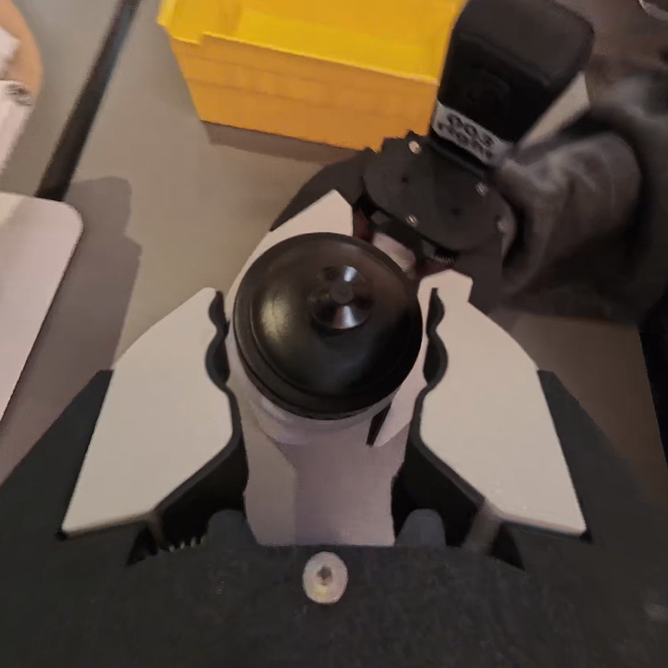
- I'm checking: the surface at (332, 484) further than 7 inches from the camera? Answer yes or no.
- yes
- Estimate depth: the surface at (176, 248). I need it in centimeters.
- 34.0 centimeters
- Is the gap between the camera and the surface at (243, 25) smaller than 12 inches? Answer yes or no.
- no
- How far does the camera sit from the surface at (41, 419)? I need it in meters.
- 0.284 meters
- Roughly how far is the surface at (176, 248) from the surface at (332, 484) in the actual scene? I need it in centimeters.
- 24.7 centimeters
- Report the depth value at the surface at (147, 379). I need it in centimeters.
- 8.6 centimeters
